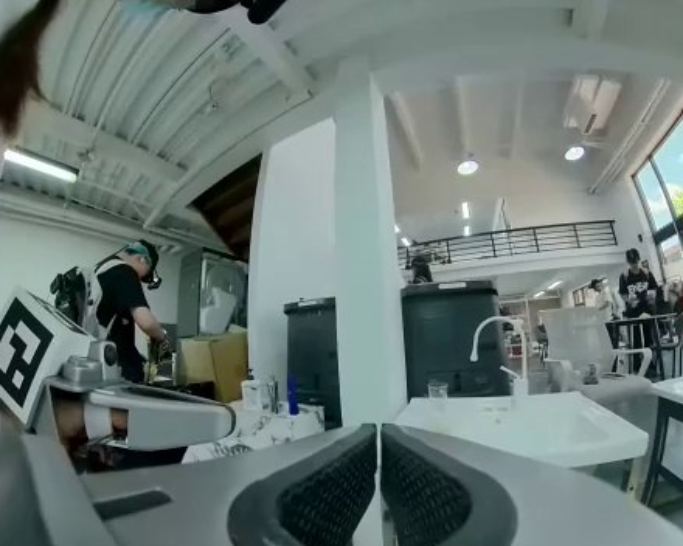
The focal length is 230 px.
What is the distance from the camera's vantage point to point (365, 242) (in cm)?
95.3

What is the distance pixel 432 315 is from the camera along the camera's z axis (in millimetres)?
1042

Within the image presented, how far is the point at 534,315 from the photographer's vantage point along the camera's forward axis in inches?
191.98

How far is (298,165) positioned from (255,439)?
2.164 m

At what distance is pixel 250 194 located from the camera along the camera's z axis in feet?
8.484

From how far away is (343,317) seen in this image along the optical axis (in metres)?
0.926

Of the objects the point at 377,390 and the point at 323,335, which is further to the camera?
the point at 323,335

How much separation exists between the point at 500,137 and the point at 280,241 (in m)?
5.655

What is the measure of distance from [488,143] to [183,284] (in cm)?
645.4

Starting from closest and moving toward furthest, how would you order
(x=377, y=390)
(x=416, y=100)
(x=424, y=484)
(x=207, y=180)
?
(x=424, y=484) < (x=377, y=390) < (x=207, y=180) < (x=416, y=100)

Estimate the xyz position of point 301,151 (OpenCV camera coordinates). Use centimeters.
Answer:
(-40.1, -118.4, 222.4)

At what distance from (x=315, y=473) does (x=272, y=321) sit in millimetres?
1647

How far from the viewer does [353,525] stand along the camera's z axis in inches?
2.51

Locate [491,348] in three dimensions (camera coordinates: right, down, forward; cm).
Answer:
(70.2, 34.2, 92.2)

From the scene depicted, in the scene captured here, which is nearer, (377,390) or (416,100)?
(377,390)

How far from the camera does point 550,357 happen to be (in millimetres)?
982

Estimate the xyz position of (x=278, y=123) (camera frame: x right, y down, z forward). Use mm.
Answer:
(-498, -1145, 1689)

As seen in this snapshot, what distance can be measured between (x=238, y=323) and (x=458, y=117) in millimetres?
5600

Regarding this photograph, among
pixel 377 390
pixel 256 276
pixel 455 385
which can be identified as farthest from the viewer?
pixel 256 276

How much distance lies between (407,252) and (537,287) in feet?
12.684

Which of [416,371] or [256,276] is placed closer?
[416,371]

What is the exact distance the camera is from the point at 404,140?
5.177 metres

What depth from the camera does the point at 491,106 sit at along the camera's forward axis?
3820mm
